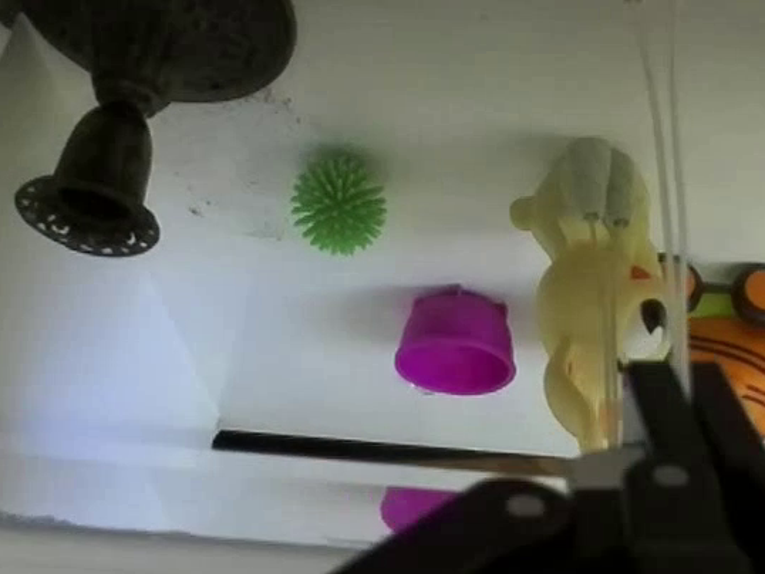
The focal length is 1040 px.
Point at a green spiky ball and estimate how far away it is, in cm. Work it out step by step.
Pixel: (337, 201)
Opposite edges: (310, 164), (366, 246)
Size in pixels = sqrt((366 - 310)^2 + (246 - 164)^2) = 99 px
True size ≈ 3.9 cm
Distance from the camera = focal length * true size / size in pixels = 1040 * 3.9 / 99 = 41.0 cm
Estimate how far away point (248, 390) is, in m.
0.625
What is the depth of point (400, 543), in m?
0.113
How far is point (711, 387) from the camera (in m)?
0.157
